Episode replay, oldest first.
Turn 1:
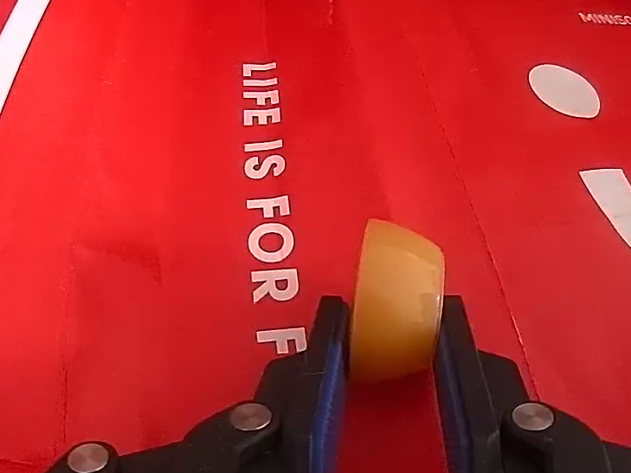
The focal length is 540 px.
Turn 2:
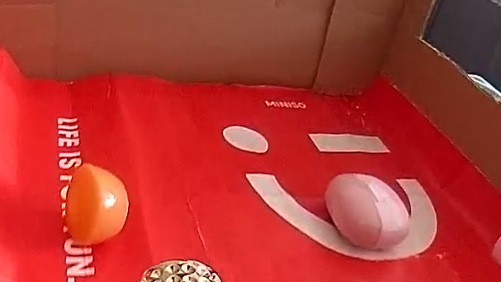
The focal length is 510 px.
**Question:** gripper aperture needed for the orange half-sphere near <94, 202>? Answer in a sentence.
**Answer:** To fit around the orange half-sphere near <94, 202>, the fingers should spread 1.1 inches.

